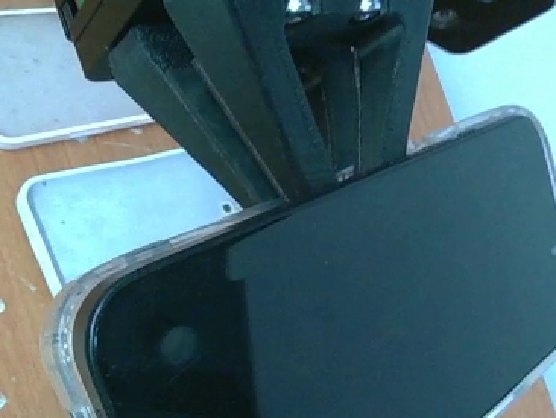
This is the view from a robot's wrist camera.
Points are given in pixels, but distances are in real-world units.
### How far from the point at x=166, y=172 is the point at x=224, y=137? A rough figure will do. Reply in plain English.
I'd say 0.25 meters.

### The point at x=132, y=199 or the point at x=388, y=117, farther from camera? Reply in plain English.
Probably the point at x=132, y=199.

### How far away does the point at x=225, y=221 sit from the point where this was shot? A rough figure will do. Reply in plain English.
I'd say 0.11 meters.

### How distant is the point at x=225, y=221 from the point at x=132, y=199? A rough figure will do. Reply in plain English.
I'd say 0.26 meters.

### Is the point at x=430, y=313 set back farther from the camera than the point at x=166, y=172?
No.

